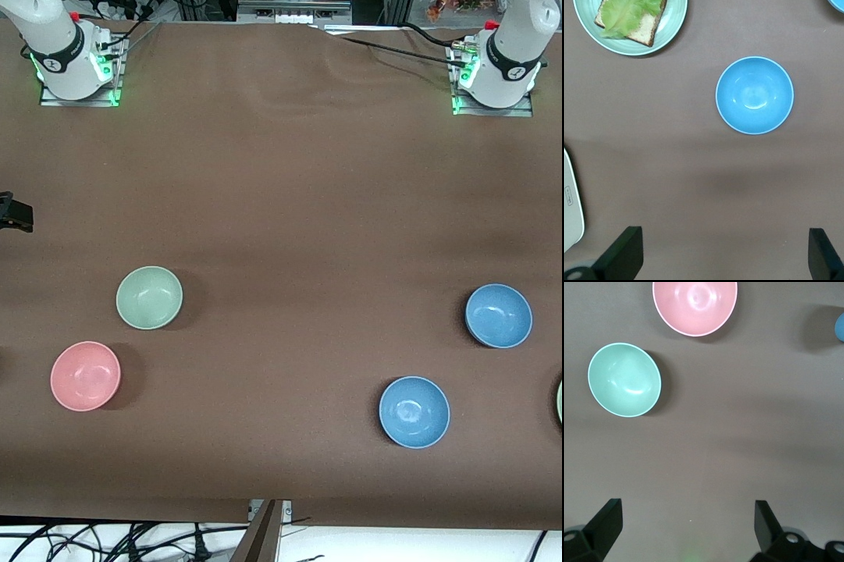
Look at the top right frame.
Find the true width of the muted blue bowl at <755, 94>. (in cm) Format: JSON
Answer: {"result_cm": 13.9}
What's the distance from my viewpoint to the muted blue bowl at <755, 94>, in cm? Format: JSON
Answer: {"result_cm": 52.4}
